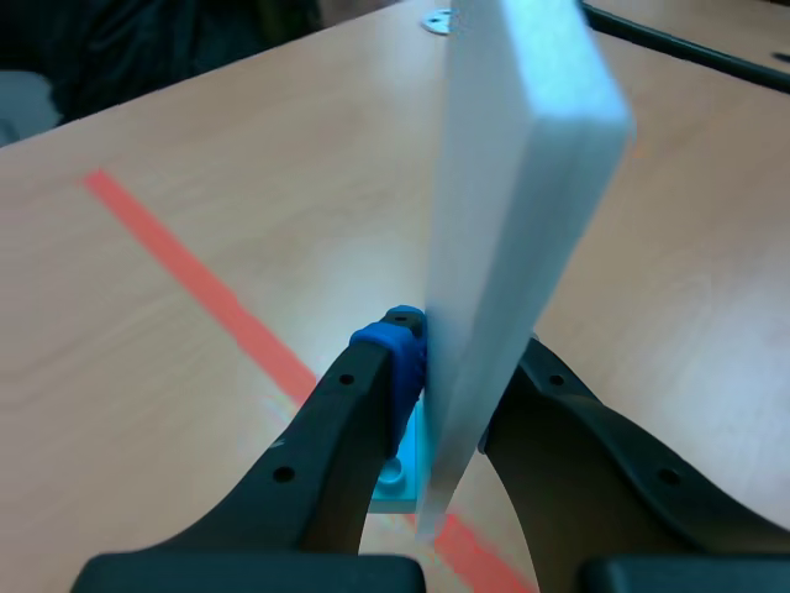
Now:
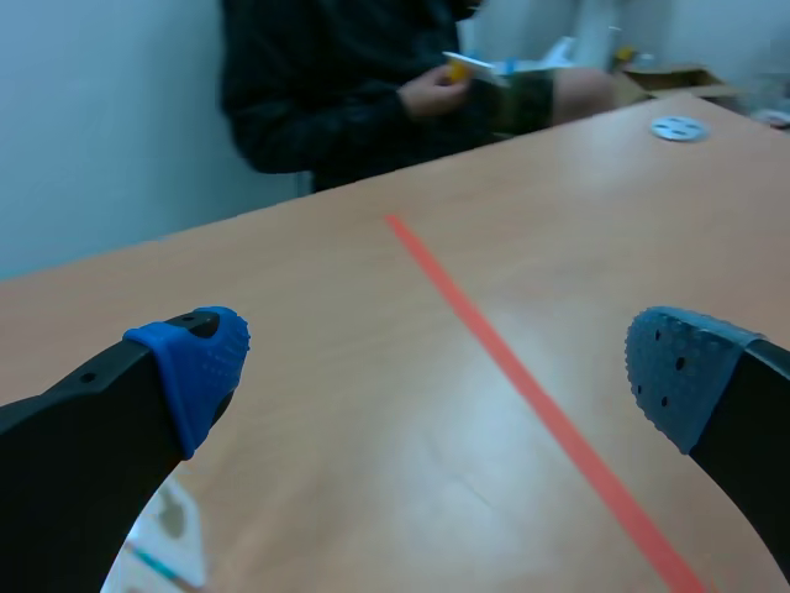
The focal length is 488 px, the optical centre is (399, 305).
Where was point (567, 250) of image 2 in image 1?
[335, 180]
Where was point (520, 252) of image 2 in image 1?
[276, 193]
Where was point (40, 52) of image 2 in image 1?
out of view
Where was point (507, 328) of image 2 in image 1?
[262, 299]
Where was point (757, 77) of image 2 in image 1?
out of view
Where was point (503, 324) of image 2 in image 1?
[256, 296]
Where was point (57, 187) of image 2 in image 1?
out of view
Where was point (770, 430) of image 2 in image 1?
on the gripper
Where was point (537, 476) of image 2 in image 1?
hidden
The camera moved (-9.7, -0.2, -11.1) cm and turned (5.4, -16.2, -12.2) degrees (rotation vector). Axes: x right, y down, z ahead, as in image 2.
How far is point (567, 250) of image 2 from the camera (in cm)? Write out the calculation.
Match in image 1: (335, 180)
Lens distortion: small
Without the rotation = (335, 180) rotated by (-5.4, 16.2, 12.2) degrees = (496, 231)
Parallax in x = 496 - 567 = -71 px
Pixels from centre = 496 - 399 = 97 px
Depth = (focal length * move right - pixels from centre * move ahead) / parallax = (488 * (-9.7) - 97 * (-11.1)) / (-71) = (-4733.6 - (-1076.7)) / (-71) = -3656.9 / (-71) = 51.5 cm
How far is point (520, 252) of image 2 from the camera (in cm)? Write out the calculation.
Match in image 1: (276, 193)
Lens distortion: small
Without the rotation = (276, 193) rotated by (-5.4, 16.2, 12.2) degrees = (437, 235)
Parallax in x = 437 - 520 = -83 px
Pixels from centre = 437 - 399 = 38 px
Depth = (focal length * move right - pixels from centre * move ahead) / parallax = (488 * (-9.7) - 38 * (-11.1)) / (-83) = (-4733.6 - (-421.8)) / (-83) = -4311.8 / (-83) = 51.9 cm
